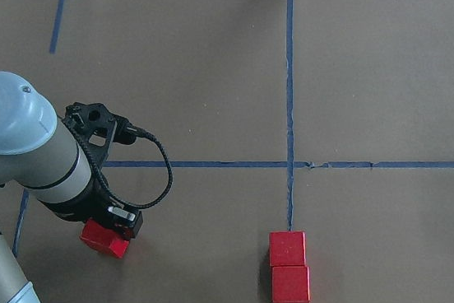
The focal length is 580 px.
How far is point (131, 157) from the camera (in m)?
0.900
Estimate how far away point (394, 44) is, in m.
0.978
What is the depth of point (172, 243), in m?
0.854
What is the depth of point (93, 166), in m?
0.652
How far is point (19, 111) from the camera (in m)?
0.508
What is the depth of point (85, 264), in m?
0.834
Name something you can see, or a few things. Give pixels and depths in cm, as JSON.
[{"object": "red block from side", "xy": [290, 284], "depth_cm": 77.9}, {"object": "red block", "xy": [286, 247], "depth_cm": 79.4}]
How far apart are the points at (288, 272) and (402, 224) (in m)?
0.198
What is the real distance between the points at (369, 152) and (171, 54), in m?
0.376
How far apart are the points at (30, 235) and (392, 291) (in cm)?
53.9
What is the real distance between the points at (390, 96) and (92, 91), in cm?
48.7
